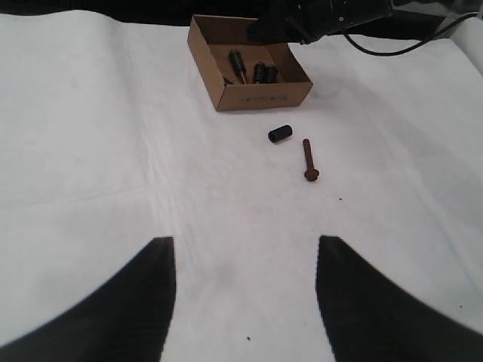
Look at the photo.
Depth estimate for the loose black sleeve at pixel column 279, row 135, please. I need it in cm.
54.7 cm.
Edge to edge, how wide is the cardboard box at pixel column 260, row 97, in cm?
Maybe 16.4 cm.
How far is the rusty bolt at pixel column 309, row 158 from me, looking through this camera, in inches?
21.5 in, roughly.
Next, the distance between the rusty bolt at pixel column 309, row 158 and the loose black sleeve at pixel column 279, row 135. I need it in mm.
That's roughly 55 mm.
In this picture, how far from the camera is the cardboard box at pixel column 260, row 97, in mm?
The cardboard box at pixel column 260, row 97 sits about 558 mm away.
